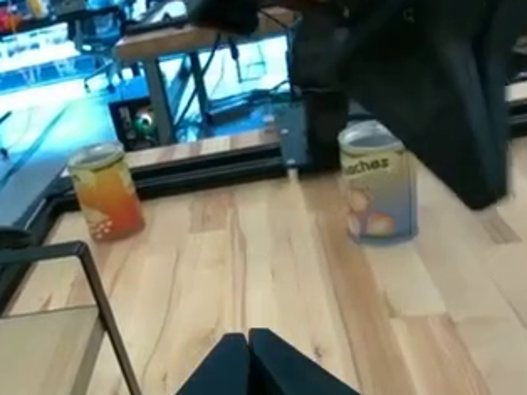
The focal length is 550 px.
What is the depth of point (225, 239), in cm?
58.2
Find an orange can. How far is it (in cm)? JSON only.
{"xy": [104, 185], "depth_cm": 59.1}
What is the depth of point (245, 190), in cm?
67.4
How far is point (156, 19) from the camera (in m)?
2.033
